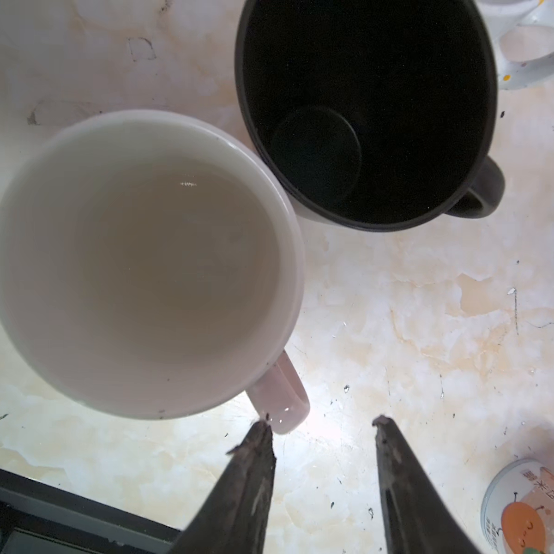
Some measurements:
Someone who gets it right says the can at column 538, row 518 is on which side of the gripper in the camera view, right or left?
Right
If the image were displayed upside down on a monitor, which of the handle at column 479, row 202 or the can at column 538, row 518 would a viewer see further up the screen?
The can
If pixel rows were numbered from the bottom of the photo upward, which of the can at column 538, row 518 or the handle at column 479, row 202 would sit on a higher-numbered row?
The handle
